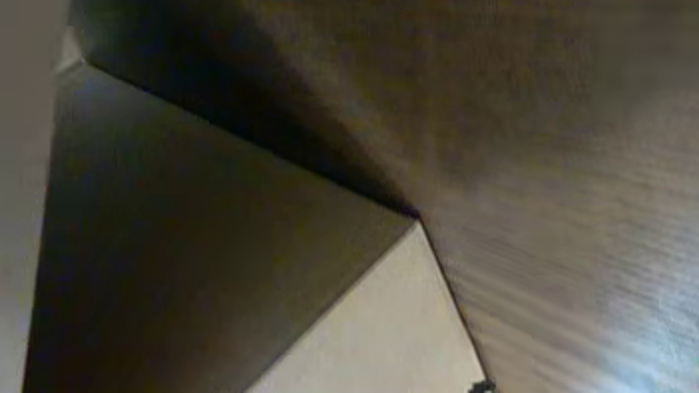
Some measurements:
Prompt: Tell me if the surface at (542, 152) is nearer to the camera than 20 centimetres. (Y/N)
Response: Y.

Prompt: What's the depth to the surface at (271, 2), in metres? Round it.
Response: It's about 0.13 metres away.

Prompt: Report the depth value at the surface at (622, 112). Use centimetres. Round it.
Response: That's 8 centimetres.

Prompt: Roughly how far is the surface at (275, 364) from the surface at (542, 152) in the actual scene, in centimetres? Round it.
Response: It comes to 7 centimetres.

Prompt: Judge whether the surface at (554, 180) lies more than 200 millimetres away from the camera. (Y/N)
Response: N.

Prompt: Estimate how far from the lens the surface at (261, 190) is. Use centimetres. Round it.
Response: Estimated at 17 centimetres.

